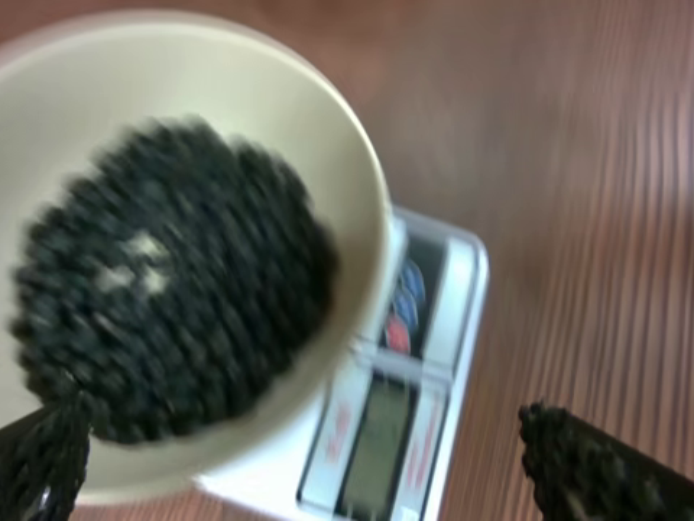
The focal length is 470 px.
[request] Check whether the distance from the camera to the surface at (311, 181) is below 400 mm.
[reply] Yes
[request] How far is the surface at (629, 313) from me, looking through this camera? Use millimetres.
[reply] It's about 264 mm away.
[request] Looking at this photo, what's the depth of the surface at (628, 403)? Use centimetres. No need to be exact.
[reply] Close to 25 cm.
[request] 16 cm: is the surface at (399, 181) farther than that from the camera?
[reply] Yes
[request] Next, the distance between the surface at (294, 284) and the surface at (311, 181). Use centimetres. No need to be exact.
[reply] I'd say 5 cm.
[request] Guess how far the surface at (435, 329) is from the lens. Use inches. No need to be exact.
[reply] Around 9 in.
